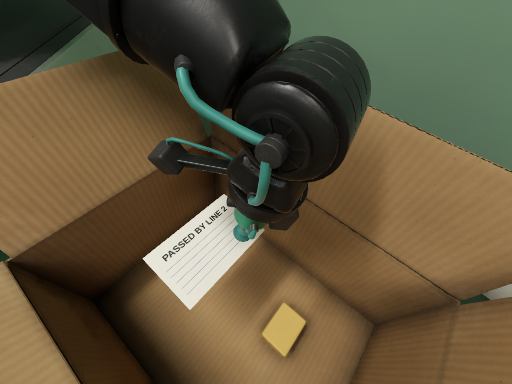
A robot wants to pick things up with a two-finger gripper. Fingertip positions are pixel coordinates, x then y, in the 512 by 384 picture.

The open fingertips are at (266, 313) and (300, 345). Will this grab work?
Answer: Yes

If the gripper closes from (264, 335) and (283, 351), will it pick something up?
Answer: No

